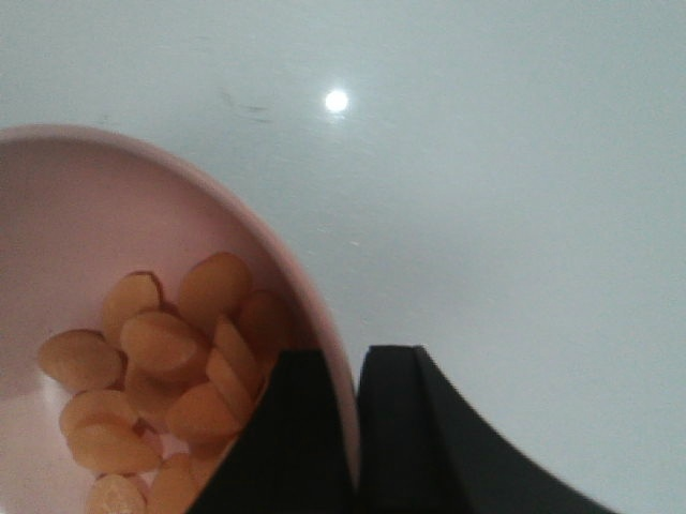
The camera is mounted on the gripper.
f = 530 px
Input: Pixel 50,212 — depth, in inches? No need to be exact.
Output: 5
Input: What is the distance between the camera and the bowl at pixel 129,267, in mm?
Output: 147
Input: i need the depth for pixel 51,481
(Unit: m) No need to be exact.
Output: 0.15
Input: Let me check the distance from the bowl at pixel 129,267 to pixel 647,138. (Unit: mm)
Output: 258
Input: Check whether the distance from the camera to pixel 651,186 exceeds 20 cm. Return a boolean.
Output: true
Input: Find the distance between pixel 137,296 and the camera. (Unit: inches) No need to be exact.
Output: 6
